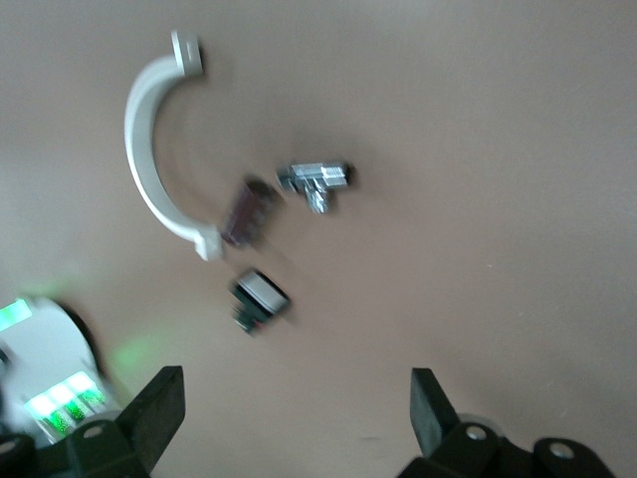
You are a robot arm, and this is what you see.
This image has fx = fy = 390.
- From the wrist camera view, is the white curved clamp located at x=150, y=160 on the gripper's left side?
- yes
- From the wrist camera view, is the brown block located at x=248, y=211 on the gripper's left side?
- yes
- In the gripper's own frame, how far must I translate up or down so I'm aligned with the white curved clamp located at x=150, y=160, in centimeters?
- up 12.7 centimeters
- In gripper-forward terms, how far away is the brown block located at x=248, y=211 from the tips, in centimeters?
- 17.9 centimeters
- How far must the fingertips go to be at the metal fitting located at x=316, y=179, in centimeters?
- 17.9 centimeters
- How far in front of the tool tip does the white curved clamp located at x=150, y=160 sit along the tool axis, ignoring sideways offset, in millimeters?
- 248 millimeters
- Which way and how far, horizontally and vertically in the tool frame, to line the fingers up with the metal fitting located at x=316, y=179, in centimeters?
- right 0.6 centimeters and up 10.0 centimeters
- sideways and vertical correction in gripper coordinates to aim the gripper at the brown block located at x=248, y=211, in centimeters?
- left 5.4 centimeters and up 7.4 centimeters
